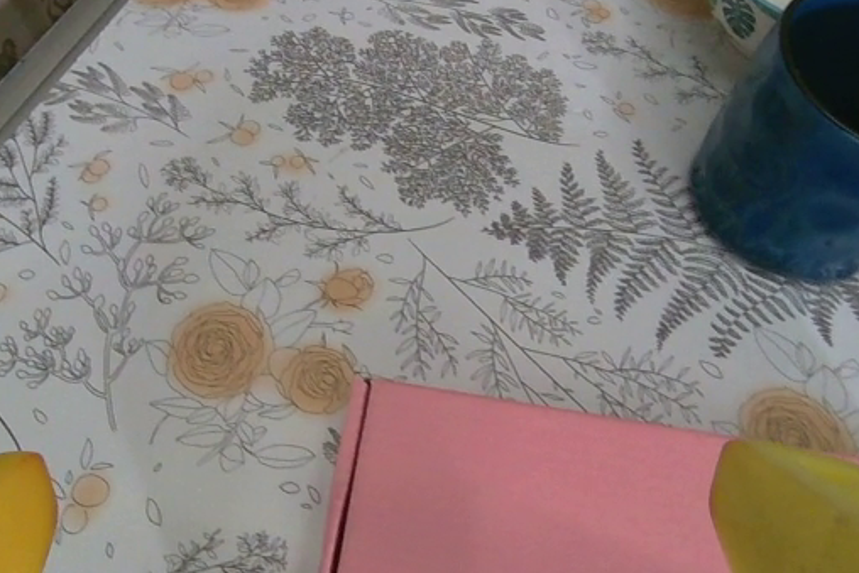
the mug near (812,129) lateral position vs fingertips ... Right 14 cm
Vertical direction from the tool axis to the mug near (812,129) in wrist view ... Up
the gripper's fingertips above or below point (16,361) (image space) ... Below
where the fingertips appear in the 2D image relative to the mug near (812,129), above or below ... Below
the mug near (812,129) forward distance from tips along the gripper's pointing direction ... 14 cm
